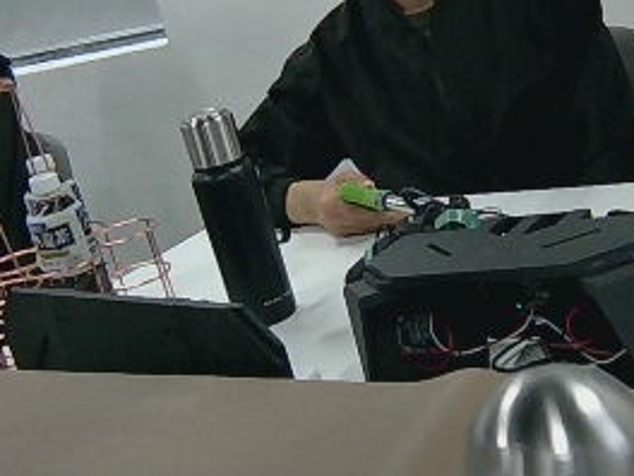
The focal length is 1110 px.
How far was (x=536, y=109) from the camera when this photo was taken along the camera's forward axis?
1.59 metres

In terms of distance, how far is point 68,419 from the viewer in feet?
2.89

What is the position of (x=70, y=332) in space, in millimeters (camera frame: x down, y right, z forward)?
(87, -223, 1057)

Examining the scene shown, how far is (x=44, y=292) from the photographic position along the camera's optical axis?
3.535ft

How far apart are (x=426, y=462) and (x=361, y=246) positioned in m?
0.83

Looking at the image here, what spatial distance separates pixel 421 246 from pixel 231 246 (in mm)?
325

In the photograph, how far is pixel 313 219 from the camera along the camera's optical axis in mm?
1590

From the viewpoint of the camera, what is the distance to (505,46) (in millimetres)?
1600

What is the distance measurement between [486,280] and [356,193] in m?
0.62

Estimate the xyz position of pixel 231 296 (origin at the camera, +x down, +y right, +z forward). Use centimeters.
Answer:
(6.7, -9.6, 129.1)

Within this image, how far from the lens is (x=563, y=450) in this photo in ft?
0.32

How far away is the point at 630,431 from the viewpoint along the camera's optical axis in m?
0.10

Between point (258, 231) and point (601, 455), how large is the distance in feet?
3.81

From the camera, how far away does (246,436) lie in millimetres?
763

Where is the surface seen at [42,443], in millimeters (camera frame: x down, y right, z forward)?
(150, -199, 849)

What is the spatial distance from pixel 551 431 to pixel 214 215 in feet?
3.80

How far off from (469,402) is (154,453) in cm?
22.2

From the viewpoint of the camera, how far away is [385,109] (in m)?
1.69
